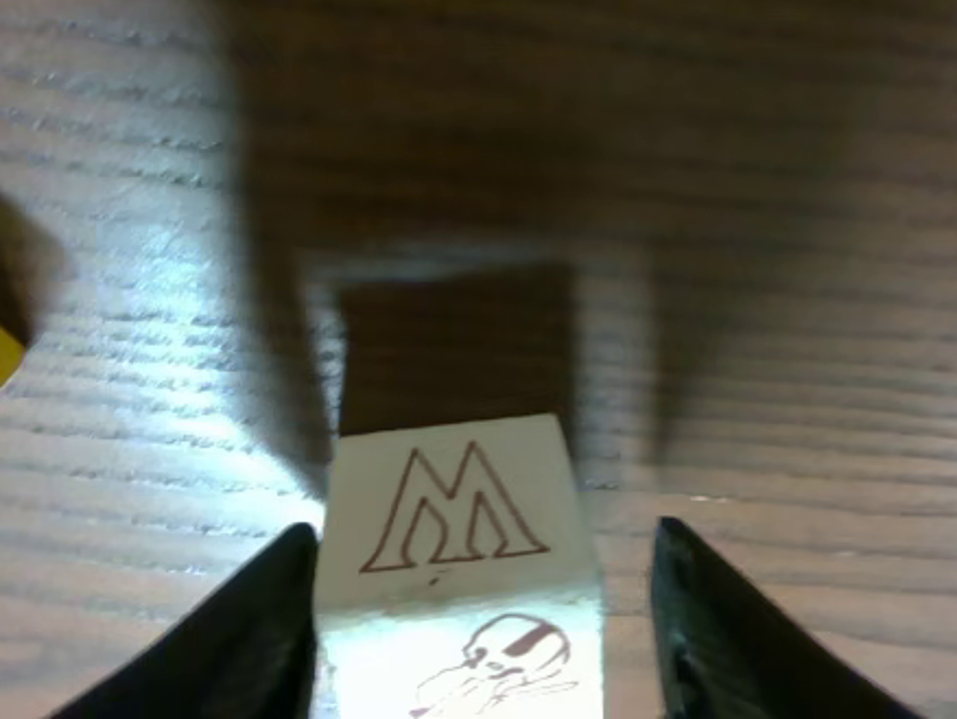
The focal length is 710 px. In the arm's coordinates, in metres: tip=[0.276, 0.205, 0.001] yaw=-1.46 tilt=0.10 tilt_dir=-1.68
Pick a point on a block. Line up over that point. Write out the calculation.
Block: pixel (459, 578)
Going straight down, the gripper lands at: (472, 582)
Offset right in the image ≈ -0.003 m
Offset up in the image ≈ 0.015 m
Image right, in the arm's axes = (cos(yaw), sin(yaw)) = (cos(-1.46), sin(-1.46)) = (0.111, -0.994)
Image up, in the arm's axes = (-sin(yaw), cos(yaw)) = (0.994, 0.111)
Move = offset right × image right + offset up × image up = -0.003 × (0.111, -0.994) + 0.015 × (0.994, 0.111) = (0.015, 0.005) m
Target = tip + move = (0.276, 0.205) + (0.015, 0.005) = (0.291, 0.210) m
Length of the move = √(0.015² + 0.005²) = 0.016 m
Already lined up (within 0.02 m)? 0.016 < 0.02, so yes
